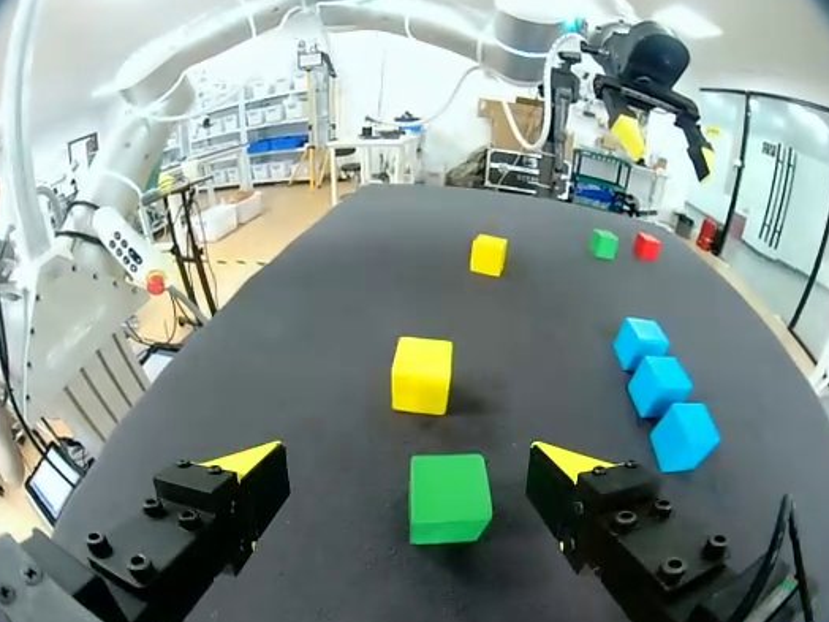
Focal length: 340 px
To tow the green cube at (450, 488) farther from the bright blue cube at (660, 382), which way should the robot drag it, right or left? -> Left.
In which direction, rightward or leftward from the camera, would a sideways sweep of the yellow cube at (421, 364) bring it into contact with the bright blue cube at (660, 382)? -> Rightward.
If this image loads line by line from the top down, which of the green cube at (450, 488) or the yellow cube at (421, 364) appears on screen first? -> The yellow cube.
